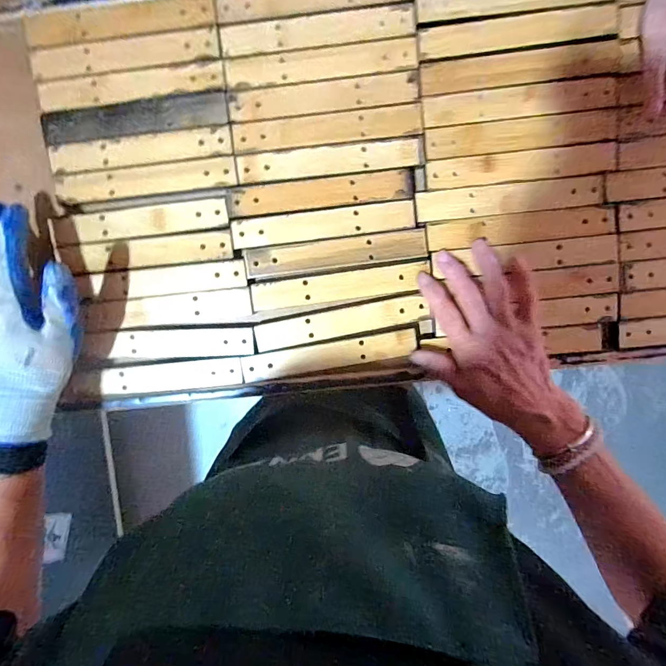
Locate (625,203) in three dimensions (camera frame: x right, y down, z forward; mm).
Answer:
(285, -126, 365)

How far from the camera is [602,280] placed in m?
0.374

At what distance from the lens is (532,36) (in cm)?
35.3

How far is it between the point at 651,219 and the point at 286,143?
1.197 ft

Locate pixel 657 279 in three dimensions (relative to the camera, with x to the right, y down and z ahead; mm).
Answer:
(323, -54, 373)

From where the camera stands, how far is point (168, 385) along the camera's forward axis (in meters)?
0.406

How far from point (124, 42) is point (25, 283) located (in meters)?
0.246

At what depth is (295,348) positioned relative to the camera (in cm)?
39.4

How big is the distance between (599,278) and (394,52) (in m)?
0.297

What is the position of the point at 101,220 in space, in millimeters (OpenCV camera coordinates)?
(-233, -114, 385)

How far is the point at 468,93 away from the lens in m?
0.359

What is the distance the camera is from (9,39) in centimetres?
36.8

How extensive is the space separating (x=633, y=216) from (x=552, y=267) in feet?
0.300

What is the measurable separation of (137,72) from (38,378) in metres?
0.302

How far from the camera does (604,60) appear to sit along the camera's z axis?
0.351 metres

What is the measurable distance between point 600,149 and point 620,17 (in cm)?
11.8

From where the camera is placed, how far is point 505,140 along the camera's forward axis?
36.1 cm

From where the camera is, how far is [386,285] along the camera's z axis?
385 mm
